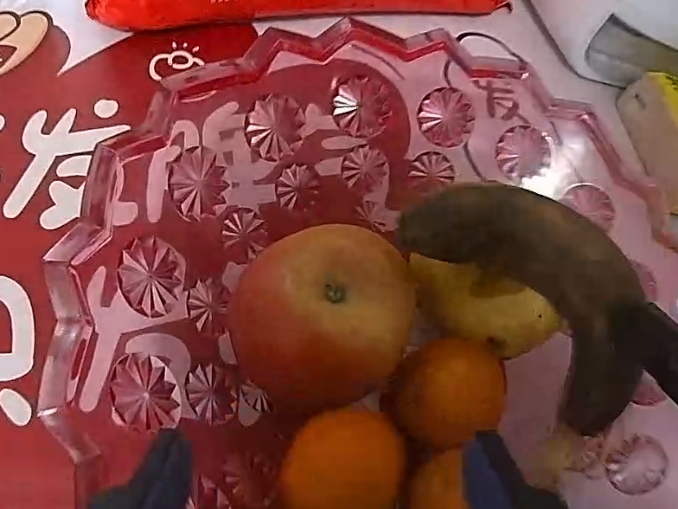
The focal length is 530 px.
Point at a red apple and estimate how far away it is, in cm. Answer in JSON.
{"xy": [321, 311], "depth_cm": 17.5}
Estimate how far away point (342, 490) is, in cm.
17.6
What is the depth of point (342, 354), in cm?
17.7
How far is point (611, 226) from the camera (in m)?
0.232
